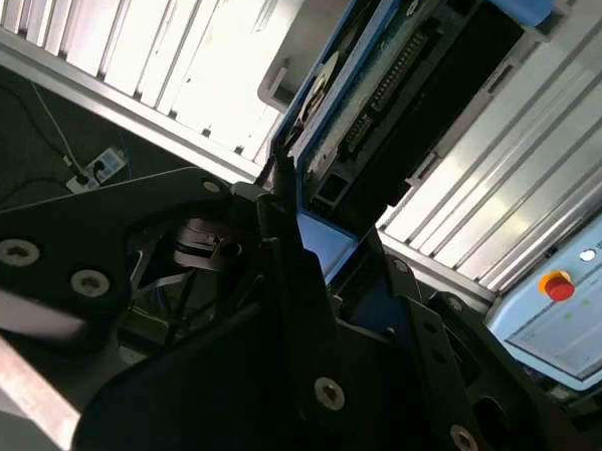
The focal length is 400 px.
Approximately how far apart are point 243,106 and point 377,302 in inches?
13.68

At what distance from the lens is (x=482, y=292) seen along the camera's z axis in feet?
1.792

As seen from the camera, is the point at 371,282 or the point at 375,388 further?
the point at 371,282

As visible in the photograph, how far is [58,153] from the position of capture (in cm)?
127.8

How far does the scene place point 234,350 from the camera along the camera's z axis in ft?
0.237

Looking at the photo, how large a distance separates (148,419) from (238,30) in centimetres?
39.1

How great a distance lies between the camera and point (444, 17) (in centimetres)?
9.6

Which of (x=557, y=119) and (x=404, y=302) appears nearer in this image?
(x=404, y=302)

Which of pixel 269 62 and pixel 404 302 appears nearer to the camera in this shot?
pixel 404 302

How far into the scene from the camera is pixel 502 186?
18.33 inches

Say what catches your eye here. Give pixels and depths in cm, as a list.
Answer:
- disk (394, 96): 10.6 cm

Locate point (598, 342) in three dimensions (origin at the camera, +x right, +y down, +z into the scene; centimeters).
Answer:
(41.0, 16.1, 55.3)

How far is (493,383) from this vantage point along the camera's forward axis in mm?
99

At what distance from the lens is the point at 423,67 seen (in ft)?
0.333

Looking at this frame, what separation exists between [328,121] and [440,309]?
0.070m

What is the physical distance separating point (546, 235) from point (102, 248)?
546 millimetres

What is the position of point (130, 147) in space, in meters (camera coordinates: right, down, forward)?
(-0.551, -0.253, 1.268)

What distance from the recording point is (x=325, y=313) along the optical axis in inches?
3.14
